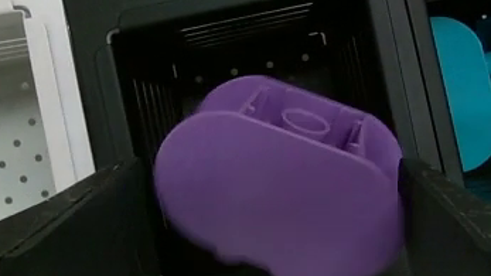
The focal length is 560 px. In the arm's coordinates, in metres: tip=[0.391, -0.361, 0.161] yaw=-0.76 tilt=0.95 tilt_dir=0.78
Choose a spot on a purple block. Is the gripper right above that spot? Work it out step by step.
Purple block: at (276, 179)
Where the gripper would land: (266, 170)
Error right in the image ≈ 0.001 m
Error up in the image ≈ -0.001 m
Image right, in the arm's axes = (cos(yaw), sin(yaw)) = (cos(-0.76), sin(-0.76)) = (0.725, -0.689)
Image up, in the arm's axes = (-sin(yaw), cos(yaw)) = (0.689, 0.725)
Move = error right × image right + error up × image up = 0.001 × (0.725, -0.689) + (-0.001) × (0.689, 0.725) = (0.000, -0.001) m
Target = tip + move = (0.391, -0.361) + (0.000, -0.001) = (0.391, -0.362) m
Length of the move = √(0.000² + (-0.001)²) = 0.001 m
Lined up (within 0.02 m)? 0.001 < 0.02, so yes
